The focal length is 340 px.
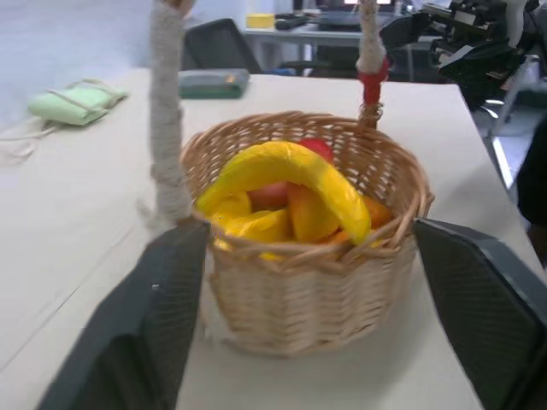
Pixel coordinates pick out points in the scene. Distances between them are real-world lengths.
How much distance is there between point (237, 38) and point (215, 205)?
106.6cm

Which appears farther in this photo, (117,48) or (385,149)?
(117,48)

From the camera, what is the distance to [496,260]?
68 millimetres

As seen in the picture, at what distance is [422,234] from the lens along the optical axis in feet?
0.31

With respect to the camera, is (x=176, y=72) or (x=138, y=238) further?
(x=138, y=238)

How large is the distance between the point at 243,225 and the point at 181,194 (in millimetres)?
104

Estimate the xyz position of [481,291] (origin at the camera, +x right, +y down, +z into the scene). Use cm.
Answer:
(4.3, 1.8, 6.9)

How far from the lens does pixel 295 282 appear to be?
0.603 feet

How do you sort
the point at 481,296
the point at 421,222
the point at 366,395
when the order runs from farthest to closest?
the point at 366,395
the point at 421,222
the point at 481,296

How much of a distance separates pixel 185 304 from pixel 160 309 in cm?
1.3

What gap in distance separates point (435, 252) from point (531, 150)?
51.1cm

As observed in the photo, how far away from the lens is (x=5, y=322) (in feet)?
0.87

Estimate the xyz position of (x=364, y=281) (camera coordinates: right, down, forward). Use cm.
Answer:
(5.3, 4.4, 19.6)

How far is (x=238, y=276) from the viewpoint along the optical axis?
0.629ft

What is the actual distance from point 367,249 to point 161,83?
12.8cm

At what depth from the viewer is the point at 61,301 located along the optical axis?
281mm

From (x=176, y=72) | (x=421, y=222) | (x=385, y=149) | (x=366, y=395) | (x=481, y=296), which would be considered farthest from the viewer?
(x=385, y=149)

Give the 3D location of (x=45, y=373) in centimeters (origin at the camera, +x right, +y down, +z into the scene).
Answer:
(-16.0, 11.8, 23.3)

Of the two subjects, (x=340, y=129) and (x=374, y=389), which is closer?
(x=374, y=389)

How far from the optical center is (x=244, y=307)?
0.690ft

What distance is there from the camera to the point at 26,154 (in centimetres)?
49.9

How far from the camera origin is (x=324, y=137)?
33.5 centimetres

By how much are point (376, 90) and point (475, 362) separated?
251 millimetres
